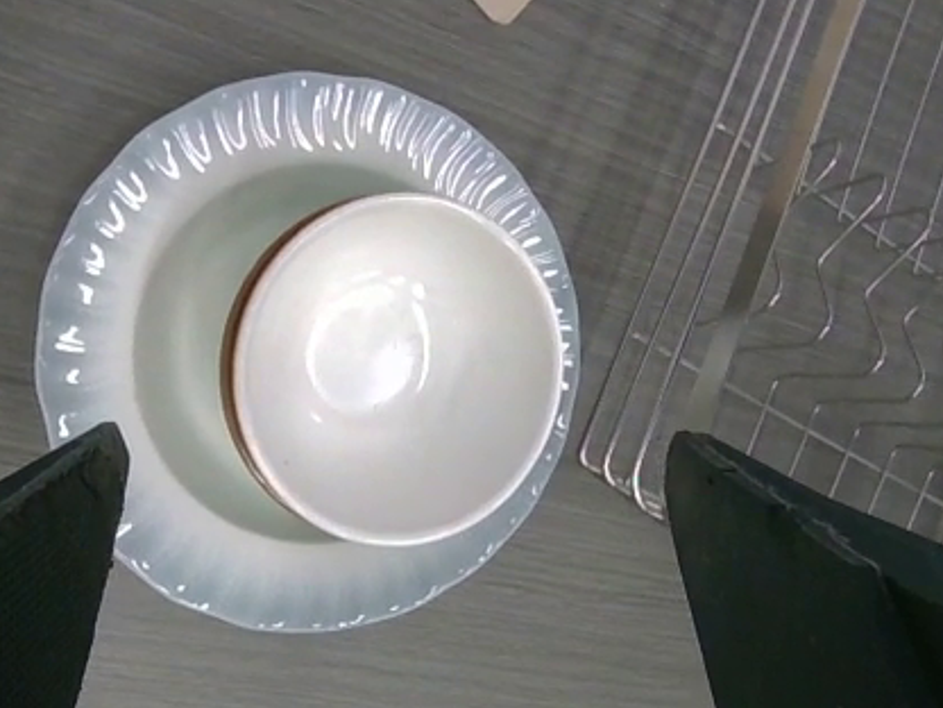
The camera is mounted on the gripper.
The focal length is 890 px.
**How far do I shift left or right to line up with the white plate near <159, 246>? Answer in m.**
0.089 metres to the left

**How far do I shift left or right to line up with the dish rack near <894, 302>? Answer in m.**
0.268 metres to the right

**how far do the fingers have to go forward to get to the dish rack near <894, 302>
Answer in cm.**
~24.8 centimetres

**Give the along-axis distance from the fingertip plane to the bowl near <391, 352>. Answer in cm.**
~11.0 centimetres

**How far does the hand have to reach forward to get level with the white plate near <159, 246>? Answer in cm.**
~14.4 centimetres

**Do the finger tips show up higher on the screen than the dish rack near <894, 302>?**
no

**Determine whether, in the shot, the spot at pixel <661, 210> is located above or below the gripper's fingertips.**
above

